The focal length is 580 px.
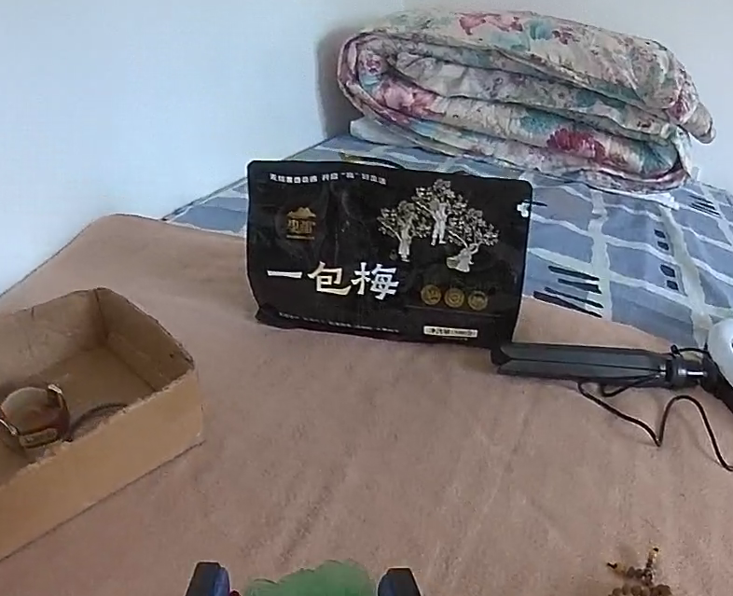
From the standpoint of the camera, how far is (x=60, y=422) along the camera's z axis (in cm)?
35.8

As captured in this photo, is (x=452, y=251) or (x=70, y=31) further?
(x=70, y=31)

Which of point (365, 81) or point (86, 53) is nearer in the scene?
point (86, 53)

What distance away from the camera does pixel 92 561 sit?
281mm

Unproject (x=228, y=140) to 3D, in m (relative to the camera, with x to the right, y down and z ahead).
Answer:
(-0.223, -0.275, 0.935)

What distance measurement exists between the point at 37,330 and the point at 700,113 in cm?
111.4

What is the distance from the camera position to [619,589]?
280 millimetres

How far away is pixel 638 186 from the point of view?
105.6 centimetres

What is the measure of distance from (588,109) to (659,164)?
17.3 centimetres

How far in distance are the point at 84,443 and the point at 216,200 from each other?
24.12 inches

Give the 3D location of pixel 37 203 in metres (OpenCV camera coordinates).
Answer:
(-0.381, -0.131, 0.599)

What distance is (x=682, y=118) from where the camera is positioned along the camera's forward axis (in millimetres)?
924

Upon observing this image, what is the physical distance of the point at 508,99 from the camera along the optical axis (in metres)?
1.076

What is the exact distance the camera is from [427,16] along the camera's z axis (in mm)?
1057

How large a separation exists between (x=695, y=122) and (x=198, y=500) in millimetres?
1062

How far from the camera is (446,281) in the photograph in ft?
1.580

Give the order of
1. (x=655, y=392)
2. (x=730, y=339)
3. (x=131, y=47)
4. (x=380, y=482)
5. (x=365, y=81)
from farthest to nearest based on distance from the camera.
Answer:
1. (x=365, y=81)
2. (x=131, y=47)
3. (x=730, y=339)
4. (x=655, y=392)
5. (x=380, y=482)

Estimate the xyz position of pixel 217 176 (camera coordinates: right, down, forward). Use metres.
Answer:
(-0.241, -0.210, 0.930)

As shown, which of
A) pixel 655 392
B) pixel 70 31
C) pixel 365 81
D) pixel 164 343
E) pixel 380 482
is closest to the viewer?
pixel 380 482

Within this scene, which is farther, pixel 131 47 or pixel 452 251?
pixel 131 47

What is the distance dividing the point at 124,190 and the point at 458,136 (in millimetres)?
674

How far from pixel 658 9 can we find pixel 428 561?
5.015 feet

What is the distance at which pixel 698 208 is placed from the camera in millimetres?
1113
